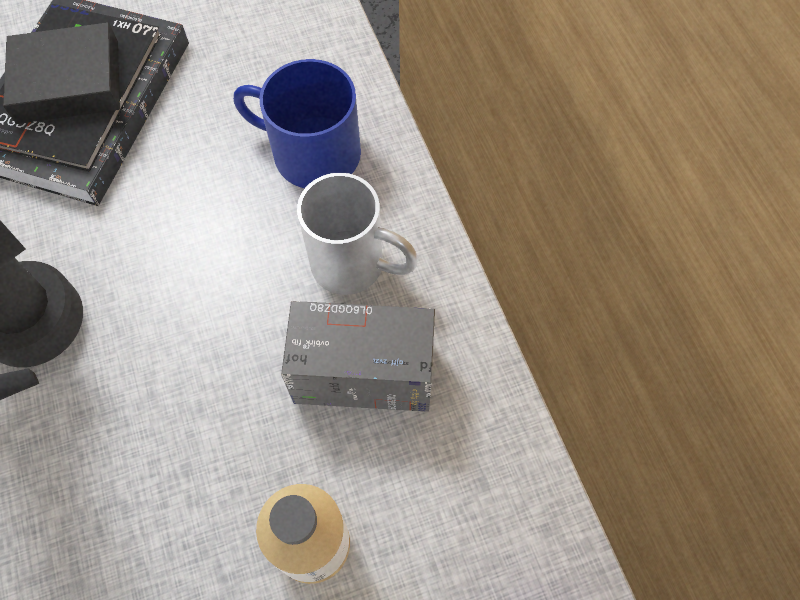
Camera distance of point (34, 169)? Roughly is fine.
Approx. 75 cm.
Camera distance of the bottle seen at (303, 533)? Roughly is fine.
Approx. 52 cm.
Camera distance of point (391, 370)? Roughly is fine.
Approx. 61 cm.
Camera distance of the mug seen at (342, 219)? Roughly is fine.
Approx. 72 cm.
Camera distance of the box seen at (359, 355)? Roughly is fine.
Approx. 61 cm.
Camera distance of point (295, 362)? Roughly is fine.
Approx. 61 cm.
